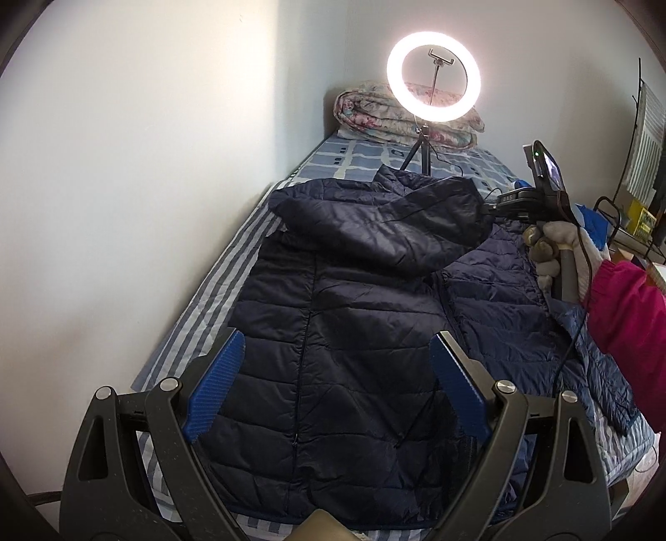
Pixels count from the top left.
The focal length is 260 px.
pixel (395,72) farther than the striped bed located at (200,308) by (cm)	17.4
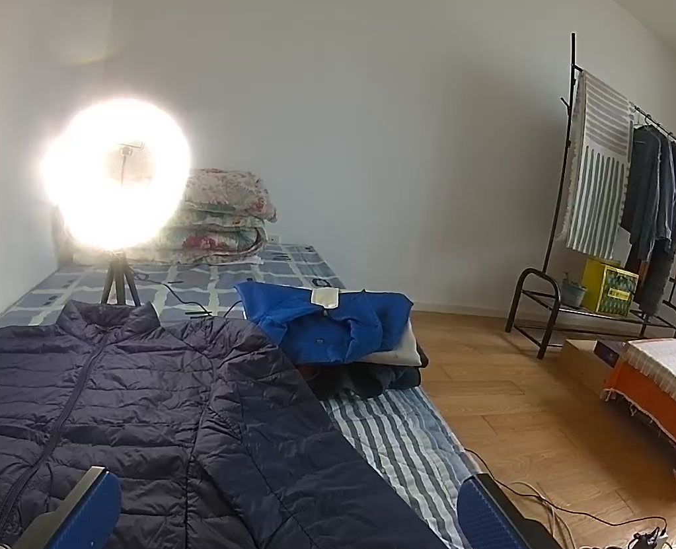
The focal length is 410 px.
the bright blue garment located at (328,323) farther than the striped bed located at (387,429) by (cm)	13.2
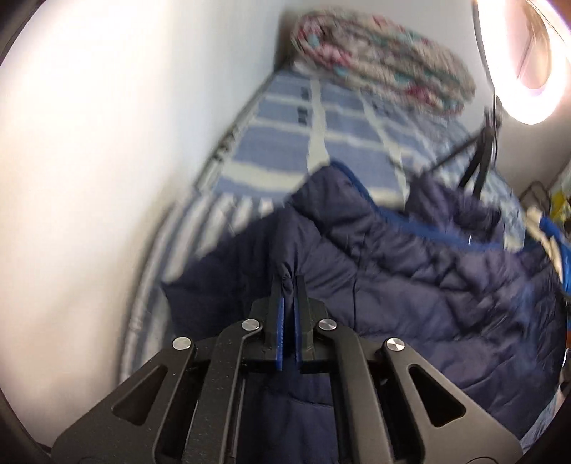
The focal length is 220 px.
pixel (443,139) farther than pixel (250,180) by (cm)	30.1
